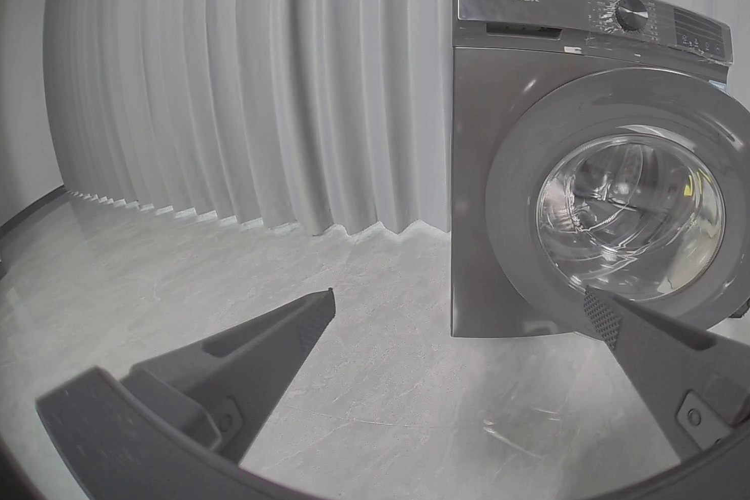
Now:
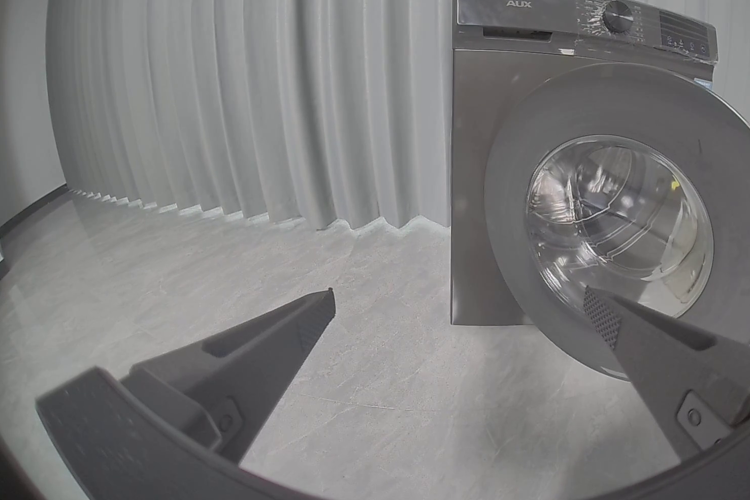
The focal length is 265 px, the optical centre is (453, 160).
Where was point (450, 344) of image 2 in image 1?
[450, 357]
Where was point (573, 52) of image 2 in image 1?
[583, 50]
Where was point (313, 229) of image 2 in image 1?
[309, 234]
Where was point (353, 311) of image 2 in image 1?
[349, 321]
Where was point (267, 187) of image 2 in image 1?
[261, 190]
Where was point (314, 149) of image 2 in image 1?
[309, 152]
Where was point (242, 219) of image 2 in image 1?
[236, 224]
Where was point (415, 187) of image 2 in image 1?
[414, 190]
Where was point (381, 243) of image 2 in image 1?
[379, 249]
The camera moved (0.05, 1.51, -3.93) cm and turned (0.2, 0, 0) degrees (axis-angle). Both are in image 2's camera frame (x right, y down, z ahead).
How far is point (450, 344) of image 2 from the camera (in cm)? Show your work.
Same point in image 1: (450, 357)
Lens distortion: too large to triangulate
Depth by eye ≈ 63.0 cm
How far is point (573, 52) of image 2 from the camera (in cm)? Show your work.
Same point in image 1: (583, 50)
Lens distortion: too large to triangulate
Depth by eye ≈ 42.4 cm
